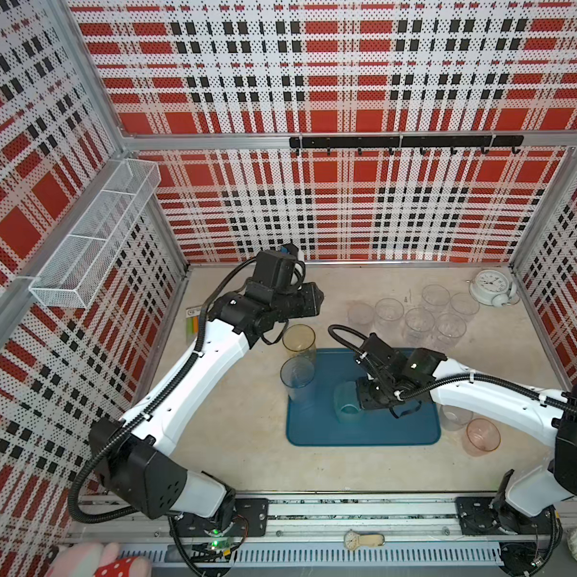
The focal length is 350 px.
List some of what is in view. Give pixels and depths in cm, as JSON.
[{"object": "pink tinted glass", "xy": [481, 437], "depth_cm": 85.5}, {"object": "blue grey frosted cup", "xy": [306, 392], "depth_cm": 88.9}, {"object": "clear glass", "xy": [434, 296], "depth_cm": 110.8}, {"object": "pink plush toy", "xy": [87, 558], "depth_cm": 65.9}, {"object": "white alarm clock", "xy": [492, 287], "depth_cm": 110.8}, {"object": "white wire mesh basket", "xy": [72, 278], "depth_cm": 69.3}]
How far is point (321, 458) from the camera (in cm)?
83.1
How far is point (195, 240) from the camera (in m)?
1.189
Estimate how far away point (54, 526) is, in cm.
70.5
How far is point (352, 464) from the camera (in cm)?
82.0
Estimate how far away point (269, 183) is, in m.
1.039
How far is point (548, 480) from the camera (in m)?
0.519
